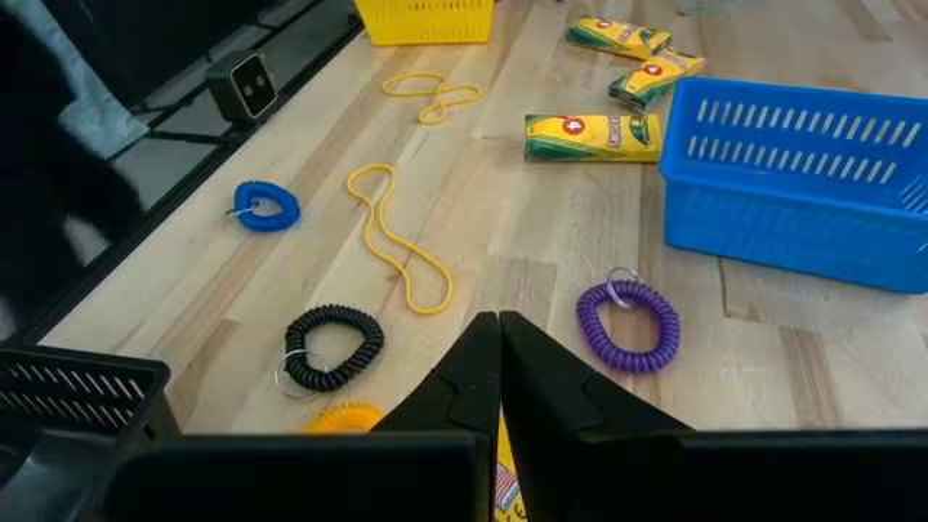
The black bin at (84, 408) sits 215 mm from the gripper's fingertips.
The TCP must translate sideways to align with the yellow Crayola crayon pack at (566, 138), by 62 mm right.
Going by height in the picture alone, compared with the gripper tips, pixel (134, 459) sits lower.
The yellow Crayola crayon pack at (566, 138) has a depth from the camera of 332 mm.
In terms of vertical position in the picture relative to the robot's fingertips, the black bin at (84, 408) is further down.
